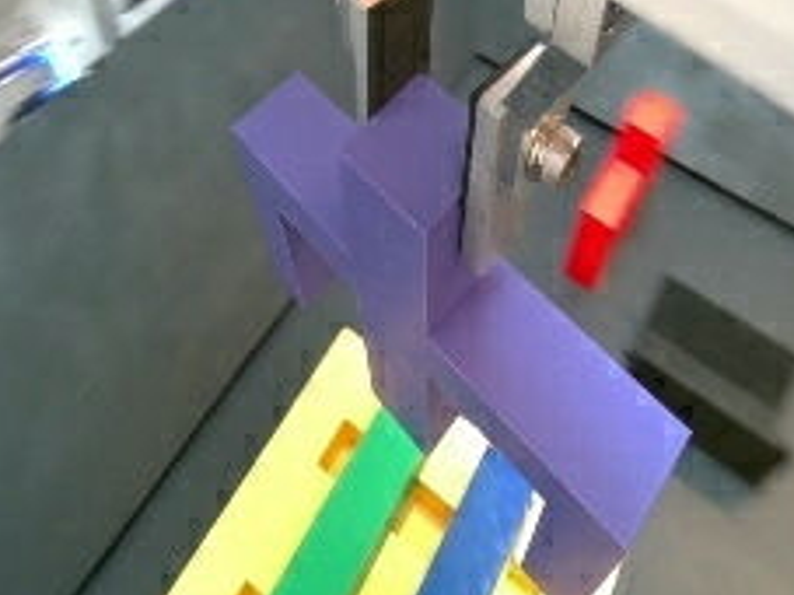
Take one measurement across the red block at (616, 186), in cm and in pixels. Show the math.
True size ≈ 4.4 cm
Edge pixels: (596, 176), (640, 198)
Size in pixels = √((640 − 596)² + (198 − 176)²) = 49 px
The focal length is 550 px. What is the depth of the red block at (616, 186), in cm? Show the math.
Distance = focal length × true size / size in pixels = 550 × 4.4 / 49 = 49.4 cm
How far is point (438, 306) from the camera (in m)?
0.159
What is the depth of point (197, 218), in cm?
44.1
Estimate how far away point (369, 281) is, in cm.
17.3
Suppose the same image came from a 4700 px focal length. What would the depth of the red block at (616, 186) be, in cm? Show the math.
Distance = focal length × true size / size in pixels = 4700 × 4.4 / 49 = 422.0 cm
